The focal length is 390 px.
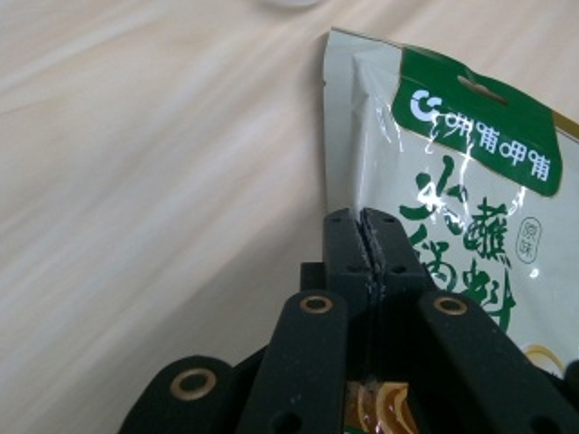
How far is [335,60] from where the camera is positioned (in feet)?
0.469

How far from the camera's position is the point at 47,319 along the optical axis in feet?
0.372

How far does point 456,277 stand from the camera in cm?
11.4

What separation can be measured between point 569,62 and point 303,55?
13.5cm

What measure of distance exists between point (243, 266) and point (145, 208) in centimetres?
3.5

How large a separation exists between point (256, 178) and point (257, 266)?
3.1 centimetres

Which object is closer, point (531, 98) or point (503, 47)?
point (531, 98)

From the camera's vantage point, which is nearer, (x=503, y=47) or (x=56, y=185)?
(x=56, y=185)

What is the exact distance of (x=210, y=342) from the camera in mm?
117

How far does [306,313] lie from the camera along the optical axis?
0.069 m

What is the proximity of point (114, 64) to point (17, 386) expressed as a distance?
0.338ft

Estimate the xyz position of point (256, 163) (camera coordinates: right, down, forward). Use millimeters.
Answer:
(-11, -18, 137)

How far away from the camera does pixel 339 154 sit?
129 millimetres

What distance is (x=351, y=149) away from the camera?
0.123 m

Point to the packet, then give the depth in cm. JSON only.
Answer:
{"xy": [484, 181], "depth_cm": 12.8}

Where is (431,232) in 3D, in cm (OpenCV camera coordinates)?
(4.4, 0.5, 11.8)

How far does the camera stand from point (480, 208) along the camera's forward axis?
0.407 feet

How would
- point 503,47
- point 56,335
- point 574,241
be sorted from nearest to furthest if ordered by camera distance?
point 56,335, point 574,241, point 503,47
